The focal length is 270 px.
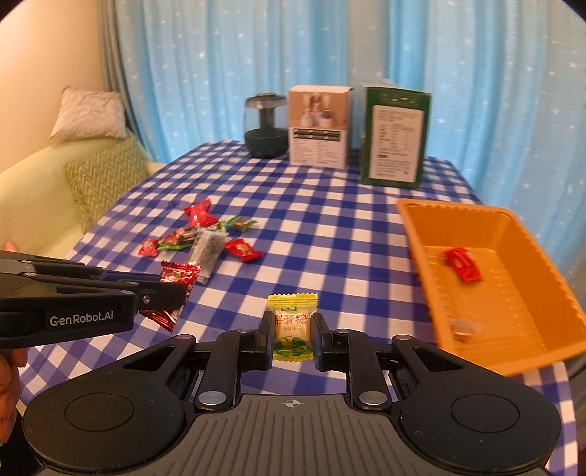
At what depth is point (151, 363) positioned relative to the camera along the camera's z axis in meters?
0.073

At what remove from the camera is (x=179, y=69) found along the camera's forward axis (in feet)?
3.229

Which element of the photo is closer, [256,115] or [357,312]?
[357,312]

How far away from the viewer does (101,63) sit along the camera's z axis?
1.052 meters

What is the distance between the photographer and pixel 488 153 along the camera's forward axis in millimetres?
643

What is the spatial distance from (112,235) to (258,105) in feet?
1.495

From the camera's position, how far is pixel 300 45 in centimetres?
69.7

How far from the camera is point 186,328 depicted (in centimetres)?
28.7

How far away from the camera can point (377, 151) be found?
0.488 metres

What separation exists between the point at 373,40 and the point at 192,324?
0.769m

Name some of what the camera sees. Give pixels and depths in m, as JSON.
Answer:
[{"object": "orange tray", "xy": [520, 234], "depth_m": 0.302}, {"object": "yellow sweet", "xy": [292, 326], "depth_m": 0.135}]

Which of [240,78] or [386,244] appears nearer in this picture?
[386,244]

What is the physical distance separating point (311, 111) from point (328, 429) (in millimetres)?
610

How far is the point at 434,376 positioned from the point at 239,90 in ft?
3.630

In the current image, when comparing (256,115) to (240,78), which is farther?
(240,78)

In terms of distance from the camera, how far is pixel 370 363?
0.073 meters

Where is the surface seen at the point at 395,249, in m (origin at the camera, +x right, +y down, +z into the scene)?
(0.149, -0.006, 0.379)

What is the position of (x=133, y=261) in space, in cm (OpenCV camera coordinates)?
(-24.7, 1.3, 37.9)
